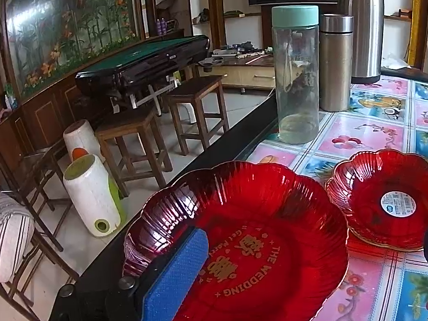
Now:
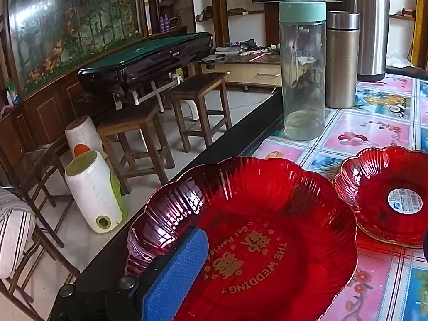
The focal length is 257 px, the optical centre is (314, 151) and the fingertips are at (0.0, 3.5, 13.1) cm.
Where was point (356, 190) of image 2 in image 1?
[349, 193]
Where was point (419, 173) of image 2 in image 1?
[413, 176]
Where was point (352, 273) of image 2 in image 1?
[343, 276]
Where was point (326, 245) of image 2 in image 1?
[318, 248]
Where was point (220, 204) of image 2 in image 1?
[215, 208]
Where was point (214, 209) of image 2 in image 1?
[209, 213]
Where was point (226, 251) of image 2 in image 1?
[221, 254]
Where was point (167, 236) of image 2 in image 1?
[162, 241]
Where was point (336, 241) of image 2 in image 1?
[329, 243]
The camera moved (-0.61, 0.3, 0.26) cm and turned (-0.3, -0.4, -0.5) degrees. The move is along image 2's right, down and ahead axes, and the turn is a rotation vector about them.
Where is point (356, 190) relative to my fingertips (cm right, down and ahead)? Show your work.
In image 1: (349, 193)
Lens distortion: small
Without the rotation = (349, 193) rotated by (0.3, 0.4, 0.5) degrees = (350, 192)
Shift in x = 350 - 356 = -6 px, too small to triangulate
Depth by eye: about 29.0 cm
Right of the camera: about 4.9 cm
Down from the camera: about 4.4 cm
From the fingertips = (right, down, depth) - fingertips = (4.9, 4.4, 29.0) - (0.0, 3.5, 13.1) = (4.9, 0.9, 15.9) cm
Is that point where the fingertips would close? no
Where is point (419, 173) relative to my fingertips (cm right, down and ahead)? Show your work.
In image 1: (413, 176)
Lens distortion: small
Without the rotation = (413, 176) rotated by (0.3, 0.4, 0.5) degrees = (415, 176)
Shift in x = 415 - 419 = -4 px, too small to triangulate
Depth by eye: about 31.7 cm
Right of the camera: about 13.9 cm
Down from the camera: about 2.8 cm
From the fingertips = (right, down, depth) - fingertips = (13.9, 2.8, 31.7) - (0.0, 3.5, 13.1) = (13.9, -0.7, 18.6) cm
Is that point where the fingertips would close? no
